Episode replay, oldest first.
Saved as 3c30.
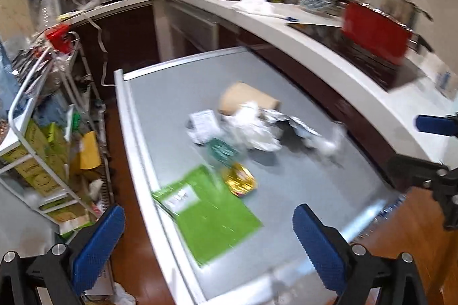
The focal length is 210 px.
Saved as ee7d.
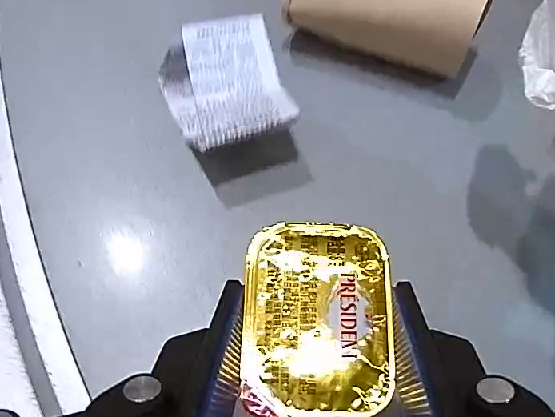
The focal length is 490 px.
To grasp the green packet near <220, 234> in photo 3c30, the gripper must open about 8.3 cm.
